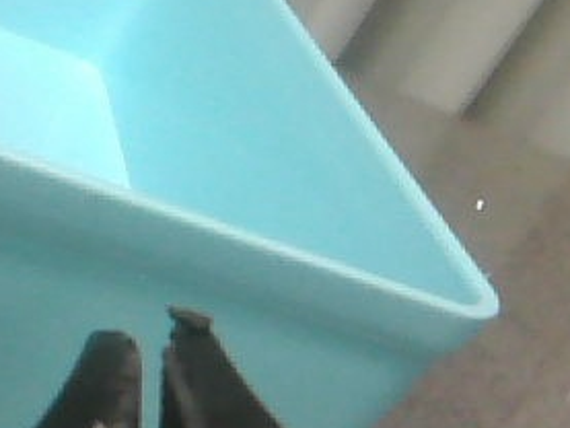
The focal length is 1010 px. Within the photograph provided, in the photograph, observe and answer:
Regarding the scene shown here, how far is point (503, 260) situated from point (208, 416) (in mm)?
489

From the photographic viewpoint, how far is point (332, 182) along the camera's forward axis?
27.6 centimetres

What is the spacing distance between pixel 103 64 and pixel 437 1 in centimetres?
33.0

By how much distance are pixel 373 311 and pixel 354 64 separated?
560mm

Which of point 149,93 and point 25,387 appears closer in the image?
point 25,387

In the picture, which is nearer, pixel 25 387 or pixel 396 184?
pixel 25 387

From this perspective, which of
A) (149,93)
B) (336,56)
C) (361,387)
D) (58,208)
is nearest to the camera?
(58,208)

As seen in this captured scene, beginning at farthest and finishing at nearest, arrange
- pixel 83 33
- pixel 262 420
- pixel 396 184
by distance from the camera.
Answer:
pixel 83 33 > pixel 396 184 > pixel 262 420

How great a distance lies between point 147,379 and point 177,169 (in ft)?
0.58

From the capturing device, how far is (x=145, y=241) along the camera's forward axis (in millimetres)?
177

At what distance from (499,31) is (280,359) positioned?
0.60m

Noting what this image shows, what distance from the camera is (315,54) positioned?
0.31m

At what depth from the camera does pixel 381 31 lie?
733 millimetres

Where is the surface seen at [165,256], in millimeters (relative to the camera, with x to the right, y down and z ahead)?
(-21, 8, 180)

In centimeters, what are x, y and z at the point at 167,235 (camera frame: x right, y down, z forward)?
(-2.0, 0.4, 17.7)

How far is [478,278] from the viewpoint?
22.3 centimetres

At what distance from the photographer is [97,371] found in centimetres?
9.8

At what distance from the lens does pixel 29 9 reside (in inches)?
17.64

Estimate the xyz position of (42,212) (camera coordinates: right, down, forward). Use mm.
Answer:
(-41, 0, 168)

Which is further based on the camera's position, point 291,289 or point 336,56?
point 336,56

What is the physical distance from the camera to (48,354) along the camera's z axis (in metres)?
0.19

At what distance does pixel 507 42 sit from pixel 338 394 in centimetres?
60.3

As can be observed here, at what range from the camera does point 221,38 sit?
1.210 ft
